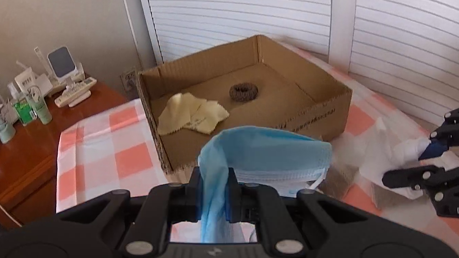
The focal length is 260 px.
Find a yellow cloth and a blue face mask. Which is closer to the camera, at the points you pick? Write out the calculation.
Yellow cloth: at (189, 112), depth ≈ 40.2 cm
Blue face mask: at (282, 159), depth ≈ 15.0 cm
Compare the depths: 15.0 < 40.2
Answer: blue face mask
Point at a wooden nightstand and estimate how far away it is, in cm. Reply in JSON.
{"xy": [18, 173], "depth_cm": 43.8}
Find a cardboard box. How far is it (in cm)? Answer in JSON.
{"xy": [299, 98], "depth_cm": 39.8}
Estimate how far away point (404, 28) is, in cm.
35.6
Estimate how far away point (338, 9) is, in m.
0.433
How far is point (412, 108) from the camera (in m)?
0.420
